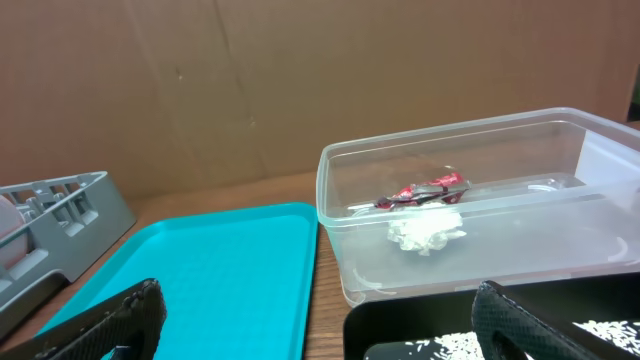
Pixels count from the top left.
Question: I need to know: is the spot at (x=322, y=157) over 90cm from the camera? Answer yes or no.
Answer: No.

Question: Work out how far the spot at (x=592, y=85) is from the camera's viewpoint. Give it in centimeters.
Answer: I'd say 55.0cm.

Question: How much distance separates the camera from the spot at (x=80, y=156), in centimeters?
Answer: About 65.3cm from the camera.

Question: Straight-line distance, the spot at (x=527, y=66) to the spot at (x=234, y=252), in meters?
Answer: Roughly 0.559m in a straight line.

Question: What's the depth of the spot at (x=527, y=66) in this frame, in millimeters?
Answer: 541mm.

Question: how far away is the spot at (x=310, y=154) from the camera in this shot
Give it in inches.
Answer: 24.7in or so.

